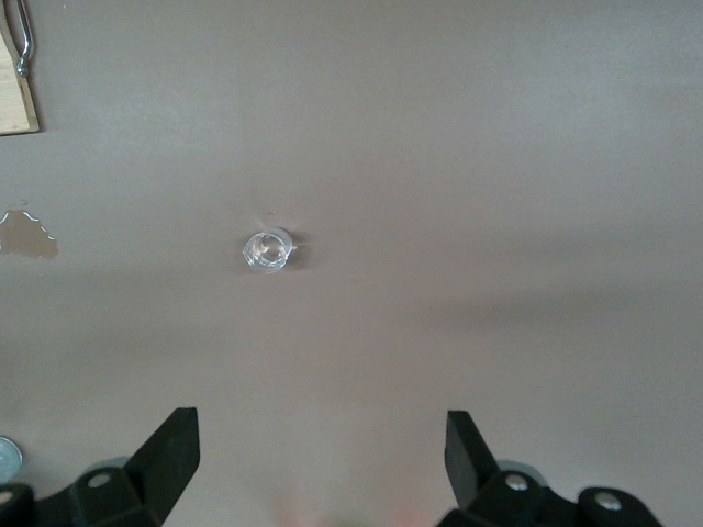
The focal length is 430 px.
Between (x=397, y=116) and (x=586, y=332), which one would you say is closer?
(x=397, y=116)

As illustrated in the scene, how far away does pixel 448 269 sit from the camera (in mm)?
562

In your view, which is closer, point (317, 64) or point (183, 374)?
point (317, 64)

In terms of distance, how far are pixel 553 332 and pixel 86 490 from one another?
0.589m

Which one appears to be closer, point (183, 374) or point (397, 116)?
point (397, 116)

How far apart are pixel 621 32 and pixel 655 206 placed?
0.710 ft

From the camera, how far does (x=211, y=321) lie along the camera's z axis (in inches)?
22.92

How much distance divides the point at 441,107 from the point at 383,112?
70 mm

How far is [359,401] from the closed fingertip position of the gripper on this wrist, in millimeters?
465

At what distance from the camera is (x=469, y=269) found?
0.562 m

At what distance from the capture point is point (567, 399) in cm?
60.4

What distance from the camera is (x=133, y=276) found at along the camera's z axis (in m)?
0.569

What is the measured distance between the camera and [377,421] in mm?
616

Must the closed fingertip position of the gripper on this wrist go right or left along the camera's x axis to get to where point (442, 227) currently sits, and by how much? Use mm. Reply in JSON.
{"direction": "right", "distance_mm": 124}

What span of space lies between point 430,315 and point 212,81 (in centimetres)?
40.5

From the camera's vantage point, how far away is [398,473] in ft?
2.087

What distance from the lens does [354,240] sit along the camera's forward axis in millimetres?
555

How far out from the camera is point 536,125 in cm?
51.9

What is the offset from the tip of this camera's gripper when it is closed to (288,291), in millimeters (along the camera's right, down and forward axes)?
(-78, -25, 408)

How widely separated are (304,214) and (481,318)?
276mm

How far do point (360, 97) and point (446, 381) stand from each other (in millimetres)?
397

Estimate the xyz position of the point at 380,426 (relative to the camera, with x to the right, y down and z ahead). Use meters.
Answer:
(0.038, 0.235, 0.618)

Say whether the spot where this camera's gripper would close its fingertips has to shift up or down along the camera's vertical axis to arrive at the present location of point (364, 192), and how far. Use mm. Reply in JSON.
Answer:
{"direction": "up", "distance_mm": 152}

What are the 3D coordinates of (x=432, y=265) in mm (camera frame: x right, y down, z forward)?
(103, 0, 561)

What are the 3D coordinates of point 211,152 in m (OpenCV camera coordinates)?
(-0.178, -0.142, 0.530)
